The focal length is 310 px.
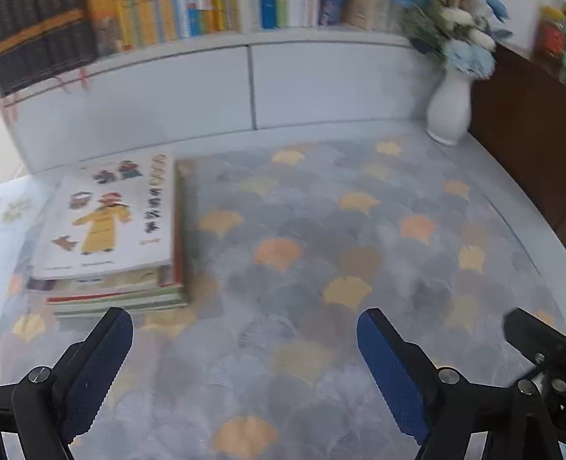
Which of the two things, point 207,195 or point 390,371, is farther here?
point 207,195

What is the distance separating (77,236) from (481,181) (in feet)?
2.052

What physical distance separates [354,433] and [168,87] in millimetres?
551

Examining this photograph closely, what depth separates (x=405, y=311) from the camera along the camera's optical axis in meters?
0.310

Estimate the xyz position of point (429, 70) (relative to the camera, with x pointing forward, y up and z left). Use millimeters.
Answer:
(541, 330, -322)

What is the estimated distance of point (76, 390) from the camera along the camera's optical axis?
58 millimetres

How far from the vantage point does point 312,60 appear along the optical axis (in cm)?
49.4

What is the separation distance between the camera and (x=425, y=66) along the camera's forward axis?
1.746 feet

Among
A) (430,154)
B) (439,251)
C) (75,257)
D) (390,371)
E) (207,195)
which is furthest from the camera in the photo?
(430,154)

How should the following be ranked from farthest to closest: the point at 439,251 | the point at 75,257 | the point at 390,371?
the point at 439,251
the point at 75,257
the point at 390,371

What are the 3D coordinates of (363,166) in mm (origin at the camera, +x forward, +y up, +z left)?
(483, 101, -132)

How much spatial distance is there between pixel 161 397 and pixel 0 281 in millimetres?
306

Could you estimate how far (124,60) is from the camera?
0.404m

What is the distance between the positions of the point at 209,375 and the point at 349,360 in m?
0.134

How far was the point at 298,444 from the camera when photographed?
0.222 m

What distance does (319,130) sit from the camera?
1.846ft

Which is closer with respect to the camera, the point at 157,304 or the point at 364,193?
the point at 157,304

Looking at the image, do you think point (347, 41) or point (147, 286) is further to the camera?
point (347, 41)

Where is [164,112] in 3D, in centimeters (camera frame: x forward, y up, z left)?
(49.3, 21.0, 20.7)

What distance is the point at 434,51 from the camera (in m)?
0.456

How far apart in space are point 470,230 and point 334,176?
222 mm

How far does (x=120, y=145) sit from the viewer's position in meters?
0.507

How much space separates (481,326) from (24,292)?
1.864ft
